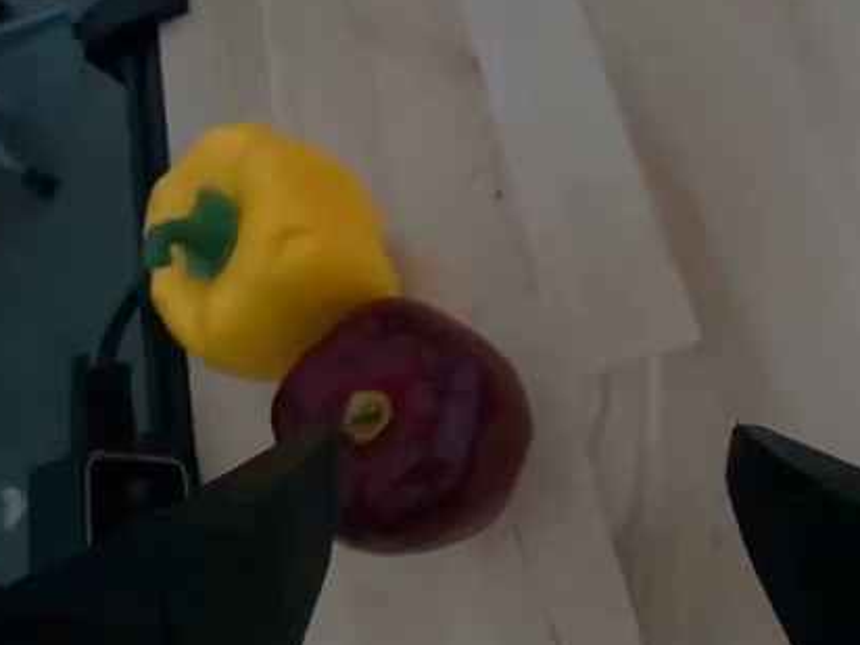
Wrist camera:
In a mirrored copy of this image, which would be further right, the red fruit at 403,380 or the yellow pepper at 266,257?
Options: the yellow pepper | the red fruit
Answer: the yellow pepper
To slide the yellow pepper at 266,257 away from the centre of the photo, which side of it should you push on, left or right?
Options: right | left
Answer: right
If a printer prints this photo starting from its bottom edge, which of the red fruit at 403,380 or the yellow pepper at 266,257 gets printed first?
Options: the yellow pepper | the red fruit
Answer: the red fruit
